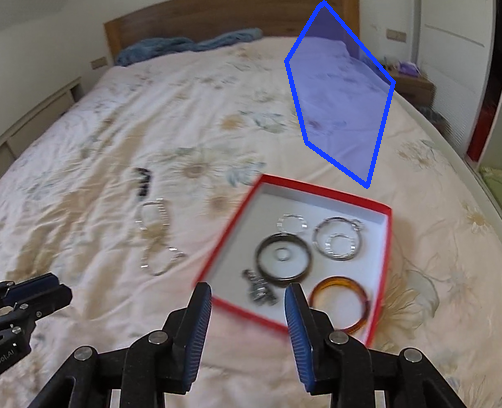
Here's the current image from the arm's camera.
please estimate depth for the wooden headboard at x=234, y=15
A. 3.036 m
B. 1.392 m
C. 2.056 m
B

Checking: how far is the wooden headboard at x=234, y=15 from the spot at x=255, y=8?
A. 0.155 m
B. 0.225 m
A

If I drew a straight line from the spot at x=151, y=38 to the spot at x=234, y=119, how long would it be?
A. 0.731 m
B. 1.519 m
B

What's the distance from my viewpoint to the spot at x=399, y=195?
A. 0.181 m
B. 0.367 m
B

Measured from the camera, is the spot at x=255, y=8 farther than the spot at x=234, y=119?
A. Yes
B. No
A

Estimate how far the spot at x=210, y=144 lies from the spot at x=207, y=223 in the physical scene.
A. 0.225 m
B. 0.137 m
A

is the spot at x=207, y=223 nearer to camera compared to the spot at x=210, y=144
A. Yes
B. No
A

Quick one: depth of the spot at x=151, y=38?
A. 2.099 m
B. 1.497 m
B

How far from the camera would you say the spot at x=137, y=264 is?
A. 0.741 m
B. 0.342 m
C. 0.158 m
B

